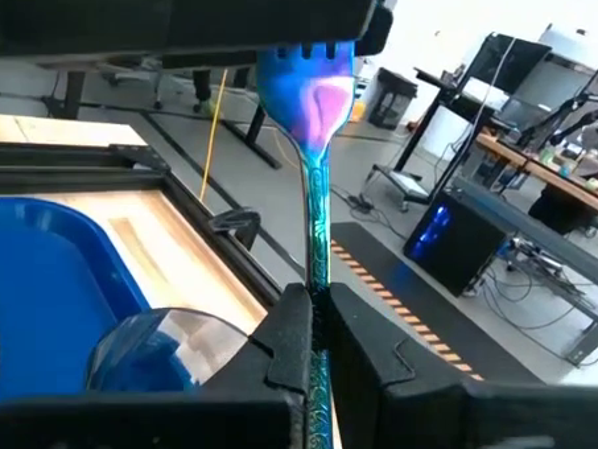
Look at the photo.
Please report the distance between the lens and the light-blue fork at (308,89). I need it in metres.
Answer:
0.10 metres.
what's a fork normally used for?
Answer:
Eating or picking up food.
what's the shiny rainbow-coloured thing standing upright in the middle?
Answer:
It's a metal fork with a patterned handle.
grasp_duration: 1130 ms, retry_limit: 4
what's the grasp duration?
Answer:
1130 ms
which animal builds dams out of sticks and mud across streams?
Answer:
Beavers build dams out of sticks and mud.
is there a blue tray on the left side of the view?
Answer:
Yes, there is.
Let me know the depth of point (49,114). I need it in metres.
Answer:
2.34 metres.
